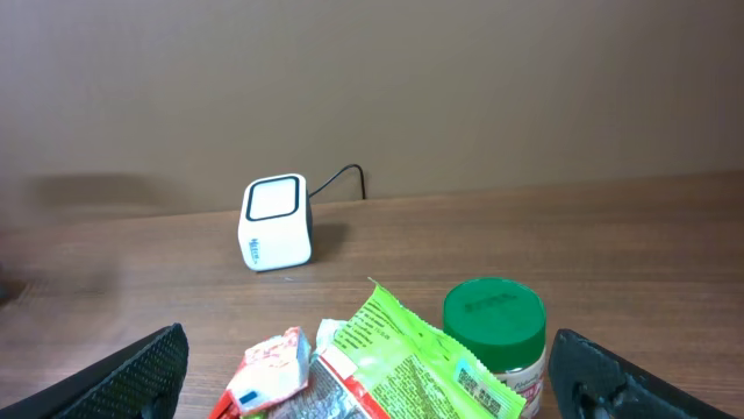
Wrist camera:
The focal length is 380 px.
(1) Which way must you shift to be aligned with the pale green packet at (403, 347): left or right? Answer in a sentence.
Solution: Horizontally, the pale green packet at (403, 347) is offset from the gripper to the right.
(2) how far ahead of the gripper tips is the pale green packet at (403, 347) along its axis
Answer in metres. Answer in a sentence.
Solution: The approach depth from the fingertips to the pale green packet at (403, 347) is about 0.115 metres.
